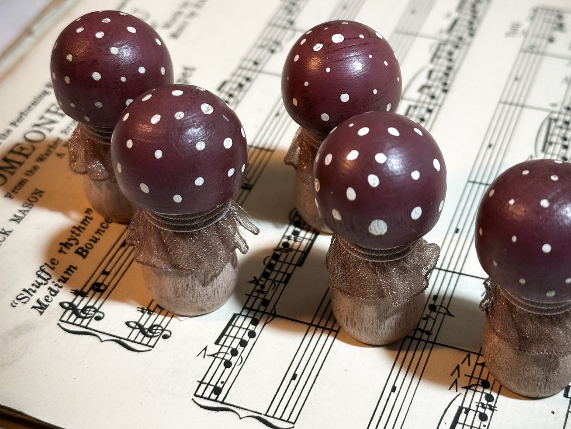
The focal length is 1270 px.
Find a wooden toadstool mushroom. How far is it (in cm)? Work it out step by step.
Pixel: (543, 269)
Opposite edges: (527, 396), (556, 160)
Size in the image = √((556 − 527)² + (396 − 160)²) = 238 px
True size ≈ 5.4 cm
Distance = focal length × true size / size in the image = 1270 × 5.4 / 238 = 28.8 cm
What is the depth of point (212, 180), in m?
0.305
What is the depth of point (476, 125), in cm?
38.8
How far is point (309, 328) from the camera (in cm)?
33.5
